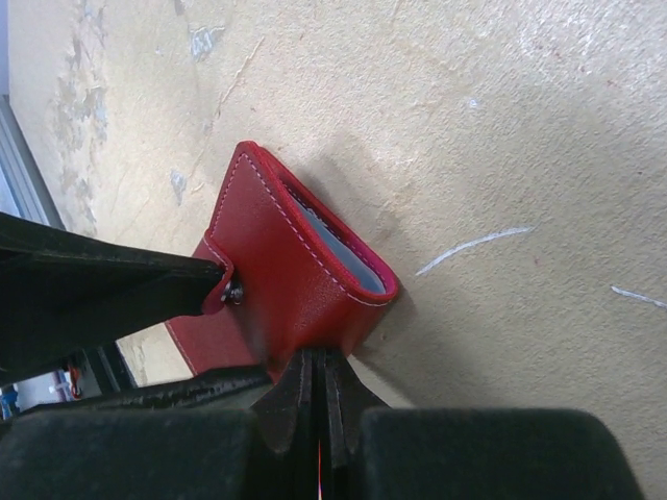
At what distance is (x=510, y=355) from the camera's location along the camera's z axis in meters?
0.115

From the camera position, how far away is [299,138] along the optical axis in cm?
15.9

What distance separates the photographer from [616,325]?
9.6cm

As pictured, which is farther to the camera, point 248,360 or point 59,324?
point 248,360

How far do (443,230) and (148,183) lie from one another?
19.2 centimetres

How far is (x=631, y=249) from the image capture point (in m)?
0.092

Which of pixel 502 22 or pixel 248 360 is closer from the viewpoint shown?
pixel 502 22

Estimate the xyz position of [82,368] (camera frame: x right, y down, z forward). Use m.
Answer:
(-0.211, 0.100, 0.374)

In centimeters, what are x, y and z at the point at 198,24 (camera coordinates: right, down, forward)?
(-5.8, -9.6, 19.2)

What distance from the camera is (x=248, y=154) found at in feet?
0.483

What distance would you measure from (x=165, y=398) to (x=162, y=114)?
0.541 ft

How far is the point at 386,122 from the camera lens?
0.429ft

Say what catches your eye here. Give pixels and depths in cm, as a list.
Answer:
- grey-blue strip (343, 250): 14.3 cm

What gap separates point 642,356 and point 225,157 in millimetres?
162

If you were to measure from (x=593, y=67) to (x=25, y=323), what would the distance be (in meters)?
0.157

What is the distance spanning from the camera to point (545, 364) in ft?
0.357

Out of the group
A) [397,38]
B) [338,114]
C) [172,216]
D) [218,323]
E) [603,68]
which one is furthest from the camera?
[172,216]

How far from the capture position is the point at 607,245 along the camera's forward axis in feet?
0.313
